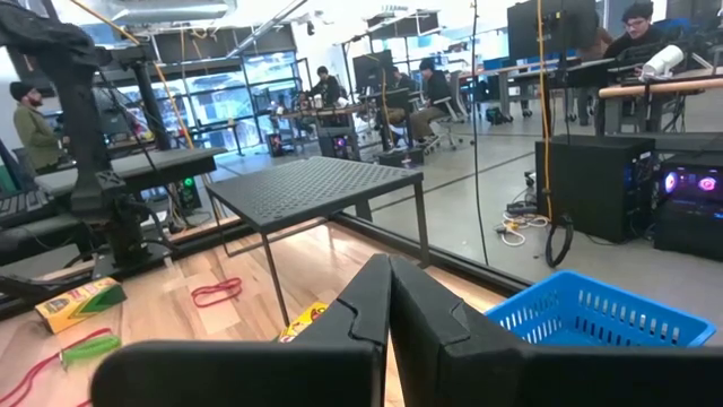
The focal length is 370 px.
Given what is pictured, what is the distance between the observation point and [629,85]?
214.8 cm

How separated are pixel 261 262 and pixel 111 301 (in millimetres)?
228

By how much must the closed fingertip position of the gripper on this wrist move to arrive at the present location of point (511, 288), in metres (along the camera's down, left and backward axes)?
(0.073, -0.160, -0.297)

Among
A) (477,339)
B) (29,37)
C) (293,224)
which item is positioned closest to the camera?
(477,339)

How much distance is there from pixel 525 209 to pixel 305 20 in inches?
133.57

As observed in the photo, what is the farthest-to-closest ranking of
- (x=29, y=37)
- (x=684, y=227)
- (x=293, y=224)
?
(x=684, y=227), (x=29, y=37), (x=293, y=224)

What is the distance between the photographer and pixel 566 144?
2128mm

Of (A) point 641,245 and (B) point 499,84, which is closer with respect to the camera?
(A) point 641,245

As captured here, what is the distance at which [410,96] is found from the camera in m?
4.004

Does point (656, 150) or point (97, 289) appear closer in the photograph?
point (97, 289)

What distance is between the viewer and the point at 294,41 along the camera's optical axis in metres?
4.394

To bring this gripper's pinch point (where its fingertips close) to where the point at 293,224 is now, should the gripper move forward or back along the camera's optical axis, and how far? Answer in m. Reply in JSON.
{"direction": "forward", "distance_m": 0.276}

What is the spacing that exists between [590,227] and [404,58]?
3149 mm

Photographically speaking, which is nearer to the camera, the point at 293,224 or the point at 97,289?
the point at 293,224

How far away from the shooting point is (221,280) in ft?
1.885

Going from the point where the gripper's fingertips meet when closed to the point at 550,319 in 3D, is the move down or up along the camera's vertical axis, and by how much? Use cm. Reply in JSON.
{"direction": "down", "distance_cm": 8.6}

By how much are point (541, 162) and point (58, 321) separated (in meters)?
2.452

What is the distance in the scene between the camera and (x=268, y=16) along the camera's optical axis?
4301mm

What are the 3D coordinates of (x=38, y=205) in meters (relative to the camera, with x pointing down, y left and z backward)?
(-0.004, 0.842, -0.956)

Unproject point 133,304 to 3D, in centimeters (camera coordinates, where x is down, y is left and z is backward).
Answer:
(14.8, 33.9, -54.9)

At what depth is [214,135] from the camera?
4.111m

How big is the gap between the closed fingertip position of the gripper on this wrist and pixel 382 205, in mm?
2834

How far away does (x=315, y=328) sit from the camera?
0.063 m

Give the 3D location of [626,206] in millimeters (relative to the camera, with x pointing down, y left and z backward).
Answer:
(-2, -1486, -2007)

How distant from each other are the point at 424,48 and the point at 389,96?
46.83 inches

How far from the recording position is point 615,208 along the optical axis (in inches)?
79.33

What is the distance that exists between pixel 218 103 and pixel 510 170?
3272 mm
